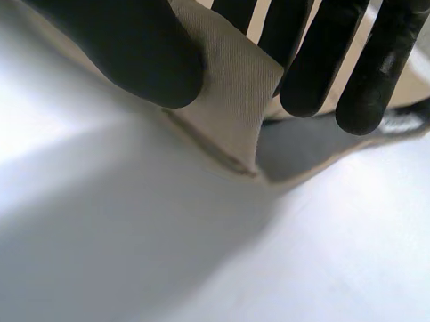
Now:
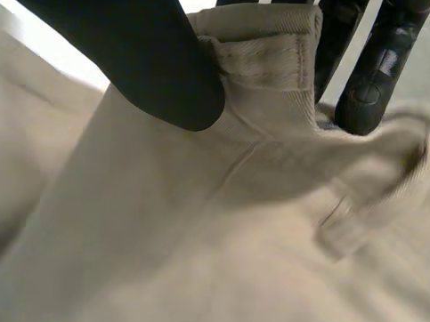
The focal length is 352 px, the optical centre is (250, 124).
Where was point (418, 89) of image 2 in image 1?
out of view
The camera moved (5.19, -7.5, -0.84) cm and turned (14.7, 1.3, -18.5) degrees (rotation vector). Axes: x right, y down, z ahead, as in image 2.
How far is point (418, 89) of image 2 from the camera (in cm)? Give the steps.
Same point in image 1: out of view, so can't triangulate
Depth ≈ 63.0 cm
